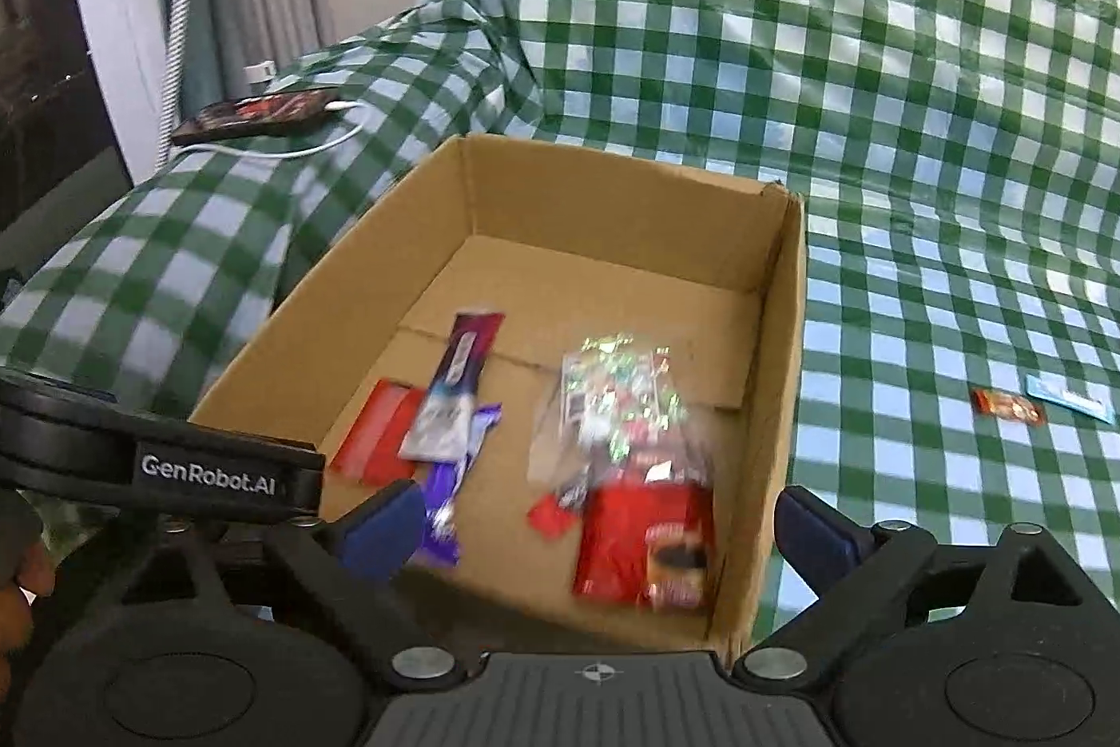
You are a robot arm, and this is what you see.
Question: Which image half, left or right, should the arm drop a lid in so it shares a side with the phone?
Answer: Left

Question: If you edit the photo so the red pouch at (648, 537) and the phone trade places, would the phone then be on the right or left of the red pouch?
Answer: Right

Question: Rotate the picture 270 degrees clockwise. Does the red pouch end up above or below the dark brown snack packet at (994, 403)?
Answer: Below

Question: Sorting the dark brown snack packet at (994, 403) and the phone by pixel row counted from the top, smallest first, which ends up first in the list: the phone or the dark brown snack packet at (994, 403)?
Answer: The phone

